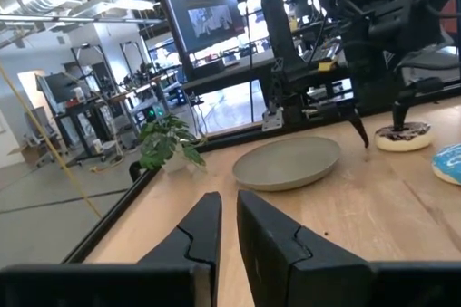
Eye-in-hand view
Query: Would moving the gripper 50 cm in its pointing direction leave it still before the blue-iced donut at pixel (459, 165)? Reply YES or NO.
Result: NO.
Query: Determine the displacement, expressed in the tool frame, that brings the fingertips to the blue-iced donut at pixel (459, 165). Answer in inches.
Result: 12.3 in to the right / 3.5 in down / 9.2 in forward.
